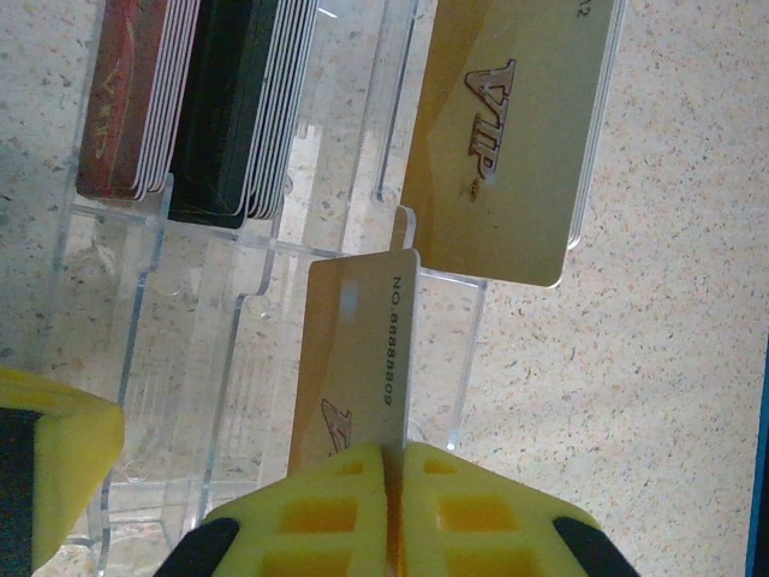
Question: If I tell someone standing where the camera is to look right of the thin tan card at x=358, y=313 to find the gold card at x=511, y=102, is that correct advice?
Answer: Yes

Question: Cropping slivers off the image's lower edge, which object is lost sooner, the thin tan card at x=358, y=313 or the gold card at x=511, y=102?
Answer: The thin tan card

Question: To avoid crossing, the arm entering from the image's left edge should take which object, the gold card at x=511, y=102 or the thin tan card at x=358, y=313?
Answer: The thin tan card

